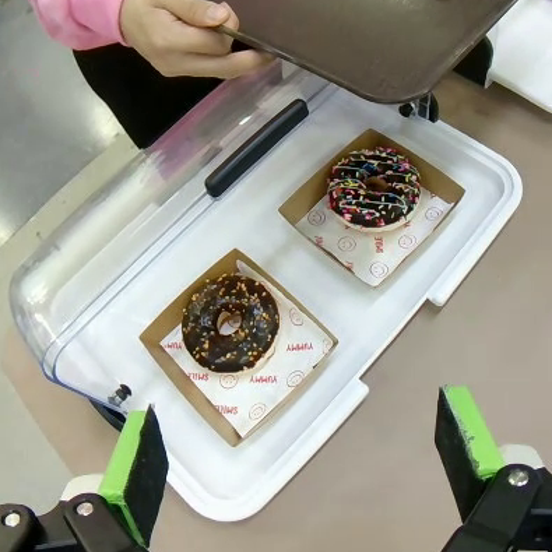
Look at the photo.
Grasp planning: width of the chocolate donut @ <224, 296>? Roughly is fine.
Roughly 9 cm

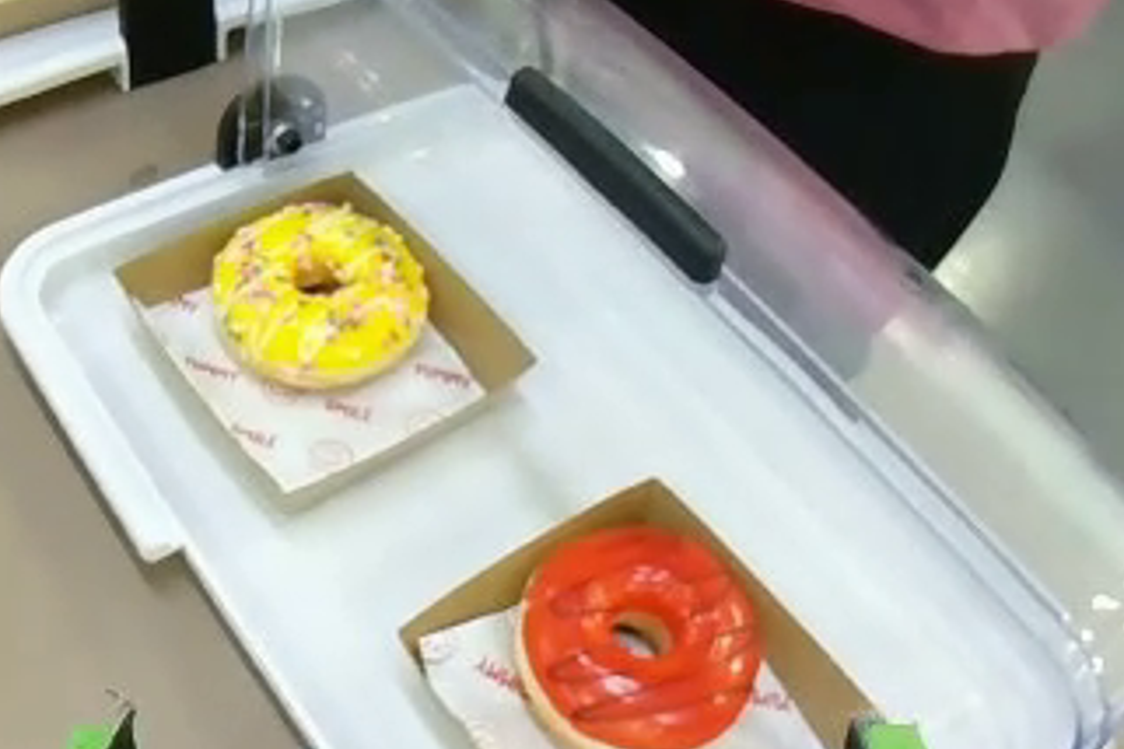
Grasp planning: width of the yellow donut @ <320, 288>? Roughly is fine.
Roughly 9 cm

